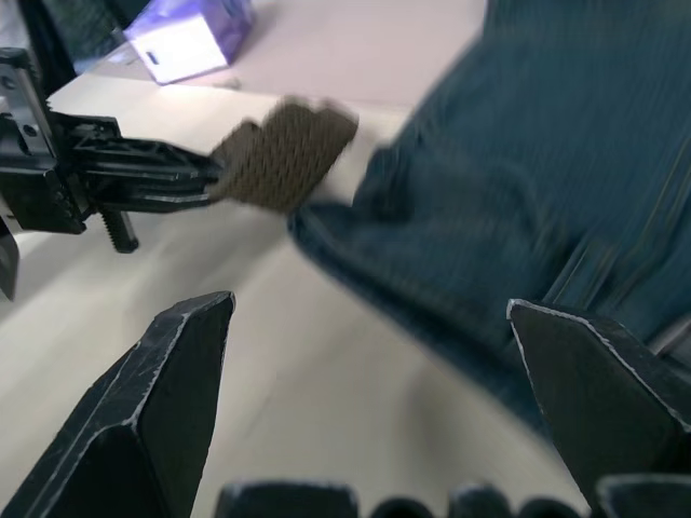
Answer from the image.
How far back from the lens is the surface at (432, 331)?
17.4 centimeters
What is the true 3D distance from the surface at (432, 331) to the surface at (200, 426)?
11.4 centimeters
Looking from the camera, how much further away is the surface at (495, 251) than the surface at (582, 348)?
10.5 centimeters
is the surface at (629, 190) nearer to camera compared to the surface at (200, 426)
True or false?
false
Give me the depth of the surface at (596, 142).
19.9 centimeters
